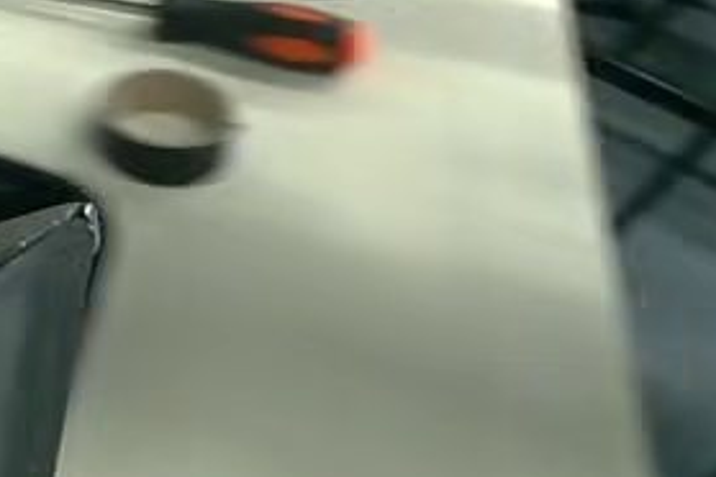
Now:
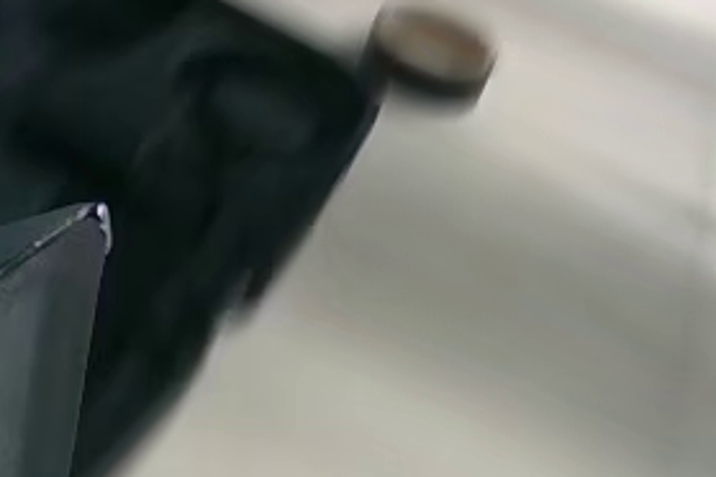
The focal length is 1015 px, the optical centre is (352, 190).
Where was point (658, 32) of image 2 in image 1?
[399, 17]
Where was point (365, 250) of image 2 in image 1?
[131, 379]
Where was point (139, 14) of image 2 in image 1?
out of view
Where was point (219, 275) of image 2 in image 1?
out of view
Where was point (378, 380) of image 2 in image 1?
out of view
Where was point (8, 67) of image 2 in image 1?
out of view
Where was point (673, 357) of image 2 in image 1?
[457, 400]
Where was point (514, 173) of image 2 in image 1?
[274, 233]
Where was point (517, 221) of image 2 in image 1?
[284, 291]
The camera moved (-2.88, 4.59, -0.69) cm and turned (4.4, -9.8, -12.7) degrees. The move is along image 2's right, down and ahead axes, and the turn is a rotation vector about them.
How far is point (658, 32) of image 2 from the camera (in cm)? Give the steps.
Match in image 1: (399, 17)
Lens distortion: small
Without the rotation = (399, 17) rotated by (-4.4, 9.8, 12.7) degrees = (603, 127)
Parallax in y = 127 - 32 = 95 px
Pixels from centre = 127 - 190 = -63 px
Depth = (focal length * move down - pixels from centre * move ahead) / parallax = (1015 * 4.59 - (-63) * (-0.69)) / 95 = (4658.85 - 43.47) / 95 = 4615.38 / 95 = 48.6 cm
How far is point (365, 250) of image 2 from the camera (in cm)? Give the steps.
Match in image 1: (131, 379)
Lens distortion: small
Without the rotation = (131, 379) rotated by (-4.4, 9.8, 12.7) degrees = (261, 421)
Parallax in y = 421 - 250 = 171 px
Pixels from centre = 421 - 190 = 231 px
Depth = (focal length * move down - pixels from centre * move ahead) / parallax = (1015 * 4.59 - 231 * (-0.69)) / 171 = (4658.85 - (-159.39)) / 171 = 4818.24 / 171 = 28.2 cm
